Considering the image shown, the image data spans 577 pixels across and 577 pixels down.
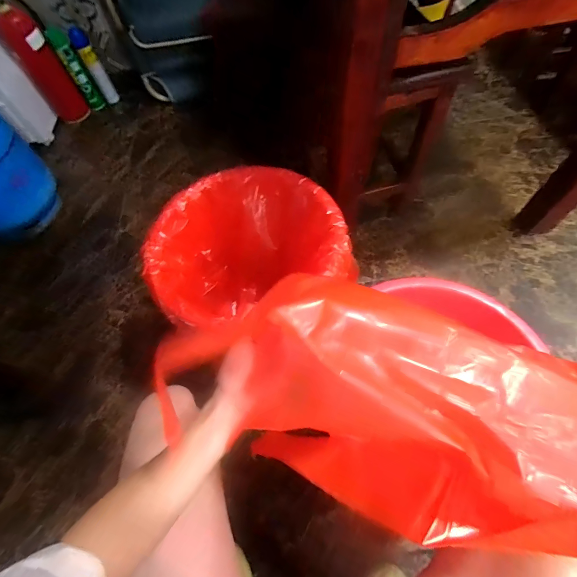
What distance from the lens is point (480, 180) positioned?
110.1cm

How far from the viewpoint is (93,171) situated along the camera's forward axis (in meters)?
1.160

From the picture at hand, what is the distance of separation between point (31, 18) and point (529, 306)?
1.930 m

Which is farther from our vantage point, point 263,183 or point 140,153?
point 140,153

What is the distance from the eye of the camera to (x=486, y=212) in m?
1.033

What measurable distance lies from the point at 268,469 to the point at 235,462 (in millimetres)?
77

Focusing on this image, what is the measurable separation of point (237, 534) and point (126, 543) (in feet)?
1.388

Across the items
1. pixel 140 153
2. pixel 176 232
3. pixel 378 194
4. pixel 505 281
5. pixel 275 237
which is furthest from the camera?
pixel 140 153

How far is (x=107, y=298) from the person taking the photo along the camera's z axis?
0.964 m

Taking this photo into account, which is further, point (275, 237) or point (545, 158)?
point (545, 158)

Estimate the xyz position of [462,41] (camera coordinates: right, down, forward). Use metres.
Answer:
(0.255, -0.365, 0.470)

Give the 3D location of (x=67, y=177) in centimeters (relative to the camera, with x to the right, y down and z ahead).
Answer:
(-76.9, -38.6, 109.1)

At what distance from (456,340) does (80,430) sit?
0.912 meters

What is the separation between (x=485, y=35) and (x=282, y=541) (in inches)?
38.15

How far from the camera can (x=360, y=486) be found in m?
0.386

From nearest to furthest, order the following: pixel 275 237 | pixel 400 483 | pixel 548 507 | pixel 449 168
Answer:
pixel 548 507 < pixel 400 483 < pixel 275 237 < pixel 449 168

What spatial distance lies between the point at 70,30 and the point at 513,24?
1.566 m

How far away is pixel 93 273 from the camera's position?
3.280ft

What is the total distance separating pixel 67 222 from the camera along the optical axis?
1.124m

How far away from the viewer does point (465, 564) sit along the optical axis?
400mm

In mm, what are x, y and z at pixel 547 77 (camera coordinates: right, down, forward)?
(1009, -826, 1257)

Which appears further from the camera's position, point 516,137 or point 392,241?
point 516,137

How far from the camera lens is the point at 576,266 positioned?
0.919 m
